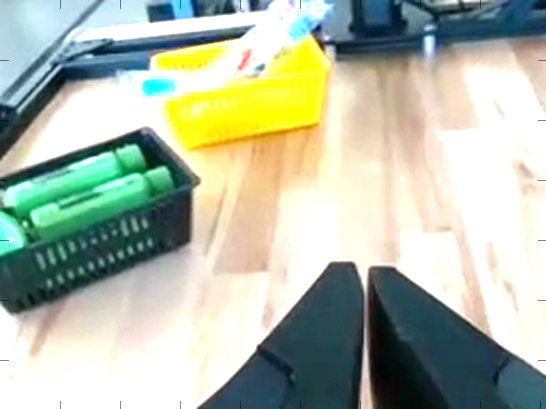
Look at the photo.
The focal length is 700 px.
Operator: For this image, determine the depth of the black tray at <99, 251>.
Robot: roughly 45.9 cm
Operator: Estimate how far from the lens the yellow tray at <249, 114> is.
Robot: roughly 60.6 cm
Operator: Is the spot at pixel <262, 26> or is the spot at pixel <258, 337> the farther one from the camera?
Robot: the spot at pixel <262, 26>
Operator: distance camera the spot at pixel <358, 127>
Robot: roughly 61.2 cm
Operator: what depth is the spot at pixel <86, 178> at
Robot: roughly 49.6 cm
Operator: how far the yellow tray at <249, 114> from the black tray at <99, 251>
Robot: roughly 20.6 cm
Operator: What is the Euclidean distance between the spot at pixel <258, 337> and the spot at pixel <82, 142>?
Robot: roughly 34.2 cm
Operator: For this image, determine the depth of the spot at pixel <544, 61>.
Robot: roughly 67.4 cm
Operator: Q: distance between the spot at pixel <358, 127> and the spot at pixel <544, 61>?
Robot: roughly 21.6 cm
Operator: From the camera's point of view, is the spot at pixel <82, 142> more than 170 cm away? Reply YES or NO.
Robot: NO
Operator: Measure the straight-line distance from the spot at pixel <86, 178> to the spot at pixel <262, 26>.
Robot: roughly 24.9 cm
